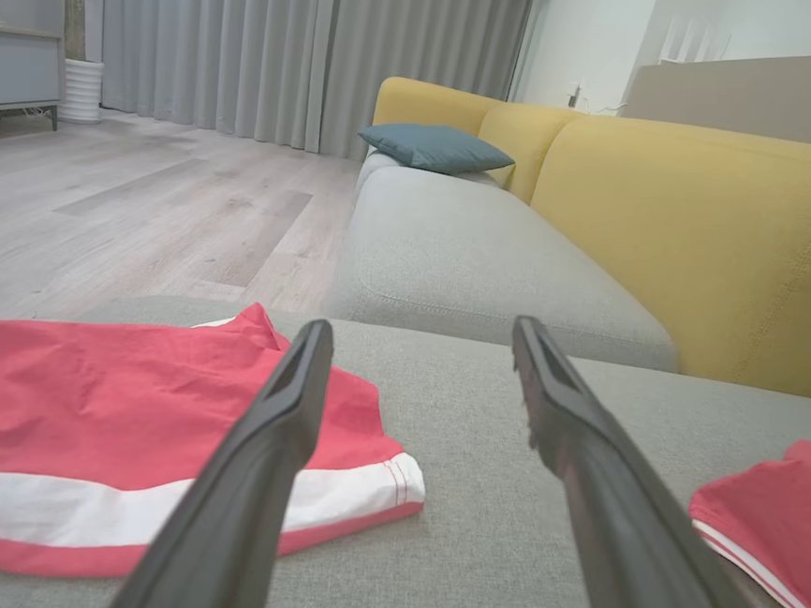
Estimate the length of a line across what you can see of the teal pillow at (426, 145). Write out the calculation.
Actual span ≈ 64.6 cm
Edges: (360, 132), (514, 163)
Span in the image = √((514 - 360)² + (163 - 132)²) = 157 px
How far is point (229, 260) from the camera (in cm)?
143.9
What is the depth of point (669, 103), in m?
1.521
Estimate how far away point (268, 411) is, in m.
0.077
